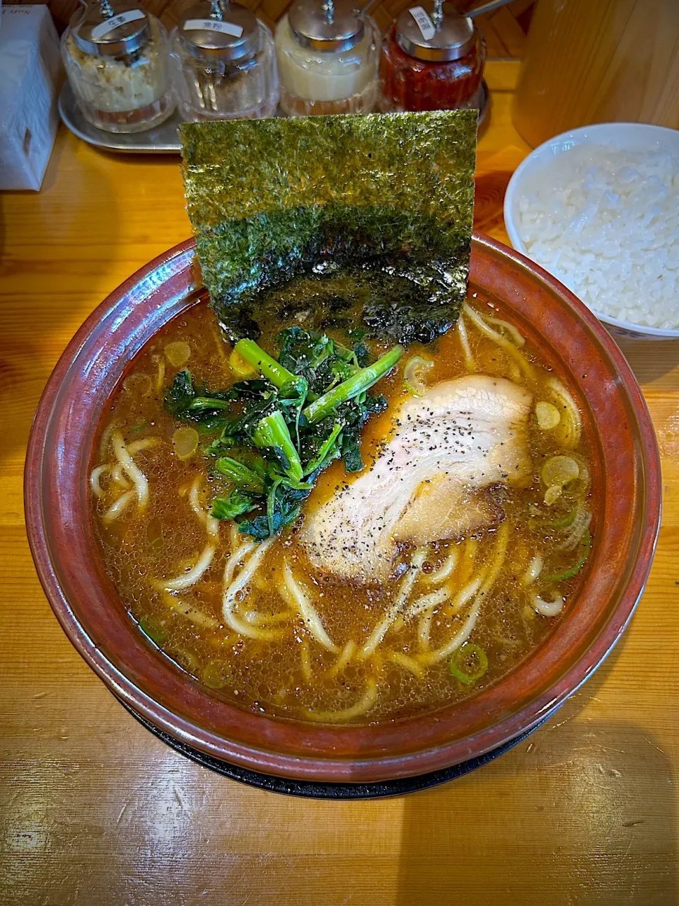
**The metal tray at (x=153, y=136) is less than 22 in from camera, true?**
Yes

**Which is farther from the spot the photo was taken from, the spot at pixel (x=436, y=45) or the chashu pork slice at (x=426, y=478)?**
The spot at pixel (x=436, y=45)

**What distance is the spinach greens at (x=283, y=423) from the camera at (inches)?**
11.3 in

**From the camera's point of view, is the noodle at (x=476, y=604) more than 7.5 in away?**
Yes

**Could you check if the spot at pixel (x=44, y=723) is closer to the camera than 23 in?**
Yes

